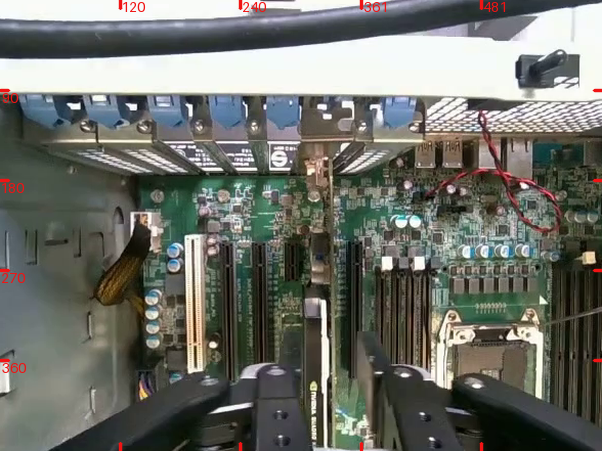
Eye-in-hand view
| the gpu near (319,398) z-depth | 19 cm |
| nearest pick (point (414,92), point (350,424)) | point (414,92) |
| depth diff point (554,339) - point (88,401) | 8 cm |
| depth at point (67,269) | 18 cm |
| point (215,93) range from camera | 11 cm |
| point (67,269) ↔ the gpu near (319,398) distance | 13 cm |
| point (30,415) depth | 15 cm |
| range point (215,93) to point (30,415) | 14 cm |
